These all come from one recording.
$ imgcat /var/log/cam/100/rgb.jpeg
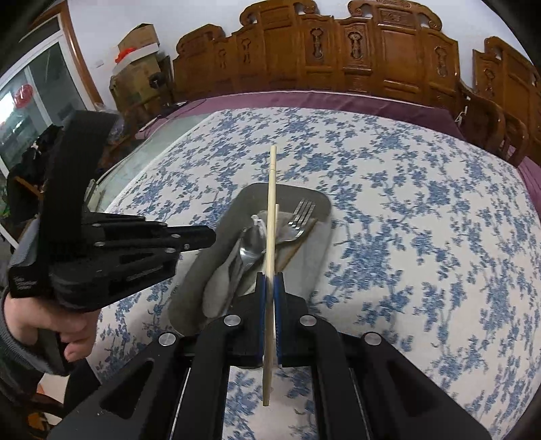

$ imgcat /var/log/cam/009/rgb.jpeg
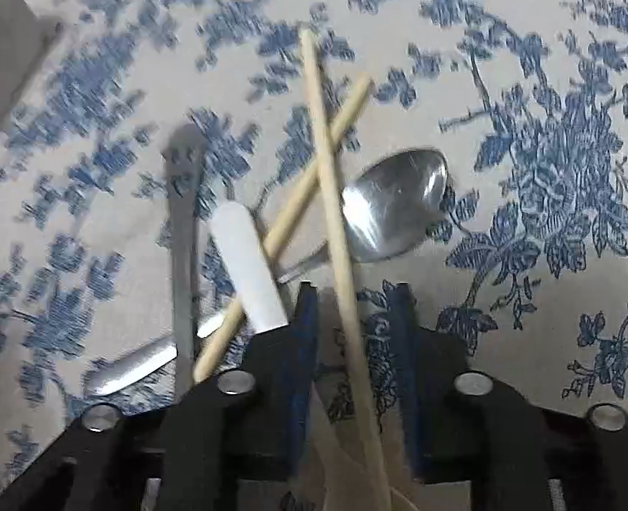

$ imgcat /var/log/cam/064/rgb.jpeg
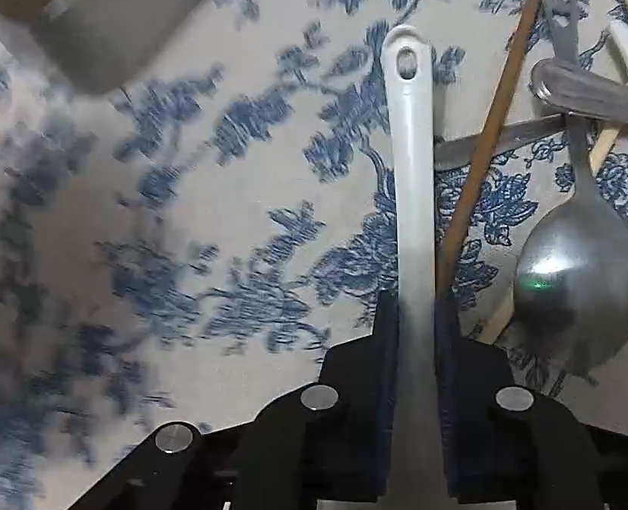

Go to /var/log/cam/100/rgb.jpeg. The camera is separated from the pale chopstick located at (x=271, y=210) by 15 cm.
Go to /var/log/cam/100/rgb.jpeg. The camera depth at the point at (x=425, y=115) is 65 cm.
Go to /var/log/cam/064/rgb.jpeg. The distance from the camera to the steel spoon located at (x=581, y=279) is 12 cm.
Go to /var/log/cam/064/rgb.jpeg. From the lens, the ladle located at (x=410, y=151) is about 14 cm away.
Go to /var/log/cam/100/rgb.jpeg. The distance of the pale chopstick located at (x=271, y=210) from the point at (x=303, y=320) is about 9 cm.
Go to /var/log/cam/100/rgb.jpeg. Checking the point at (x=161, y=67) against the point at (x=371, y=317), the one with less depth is the point at (x=371, y=317).
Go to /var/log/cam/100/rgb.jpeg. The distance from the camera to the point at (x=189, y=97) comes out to 145 cm.
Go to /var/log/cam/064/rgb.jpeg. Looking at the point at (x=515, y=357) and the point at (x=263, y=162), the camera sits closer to the point at (x=515, y=357).
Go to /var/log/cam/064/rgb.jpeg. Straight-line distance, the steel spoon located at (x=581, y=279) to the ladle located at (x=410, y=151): 6 cm.
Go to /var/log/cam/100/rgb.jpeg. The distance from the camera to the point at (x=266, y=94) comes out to 106 cm.
